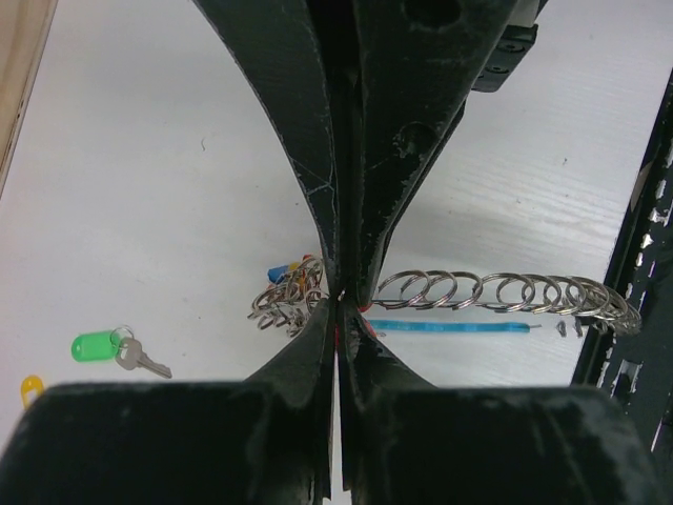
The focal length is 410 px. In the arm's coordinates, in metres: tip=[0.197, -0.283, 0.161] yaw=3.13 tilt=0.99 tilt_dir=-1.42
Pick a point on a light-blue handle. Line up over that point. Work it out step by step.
Light-blue handle: at (389, 325)
Where the gripper would land: (388, 296)
Gap right in the picture ~ 0.001 m
Gap up in the picture ~ -0.020 m
Picture right, in the arm's axes = (cos(yaw), sin(yaw)) = (cos(3.13), sin(3.13)) = (-1.000, 0.012)
Picture up, in the arm's axes = (-sin(yaw), cos(yaw)) = (-0.012, -1.000)
Move = gap right * picture right + gap up * picture up = 0.001 * (-1.000, 0.012) + (-0.020) * (-0.012, -1.000) = (-0.001, 0.020) m
Goal = tip + move = (0.197, -0.283) + (-0.001, 0.020) = (0.196, -0.263) m
Distance to move = sqrt((-0.001)**2 + 0.020**2) = 0.02002 m
Lined up to begin with (within 0.02 m)? 0.02002 >= 0.02, so no
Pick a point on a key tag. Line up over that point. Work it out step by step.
Key tag: at (99, 346)
Where the gripper would land: (388, 296)
Gap right in the picture ~ -0.236 m
Gap up in the picture ~ -0.040 m
Picture right, in the arm's axes = (cos(yaw), sin(yaw)) = (cos(3.13), sin(3.13)) = (-1.000, 0.012)
Picture up, in the arm's axes = (-sin(yaw), cos(yaw)) = (-0.012, -1.000)
Move = gap right * picture right + gap up * picture up = -0.236 * (-1.000, 0.012) + (-0.040) * (-0.012, -1.000) = (0.236, 0.037) m
Goal = tip + move = (0.197, -0.283) + (0.236, 0.037) = (0.433, -0.246) m
Distance to move = sqrt(0.236**2 + 0.037**2) = 0.239 m
Lined up to begin with (within 0.02 m)? 0.239 >= 0.02, so no
